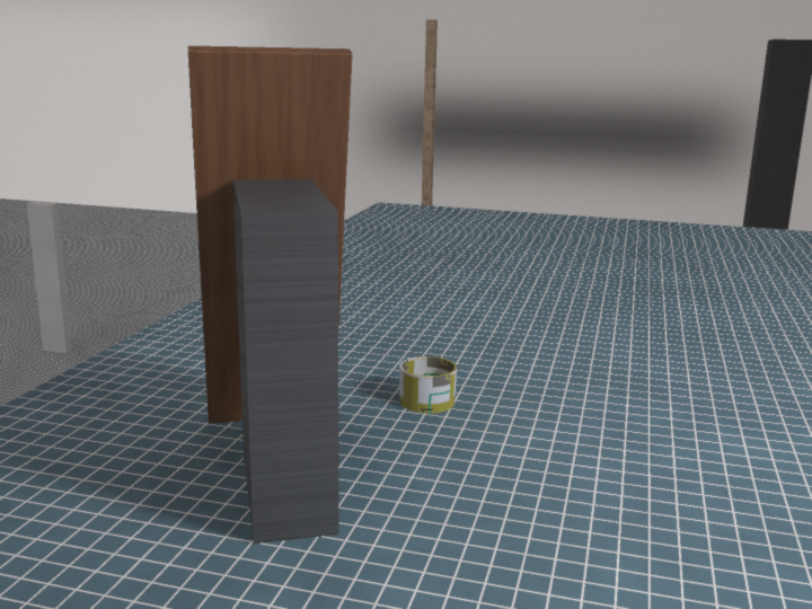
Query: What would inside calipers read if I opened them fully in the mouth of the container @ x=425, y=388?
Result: about 3.6 cm
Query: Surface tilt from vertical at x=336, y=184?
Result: about 16°
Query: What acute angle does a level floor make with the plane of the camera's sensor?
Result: about 73°
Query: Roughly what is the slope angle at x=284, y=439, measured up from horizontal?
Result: about 90°
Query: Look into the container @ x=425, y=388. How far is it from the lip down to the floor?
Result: about 2.4 cm
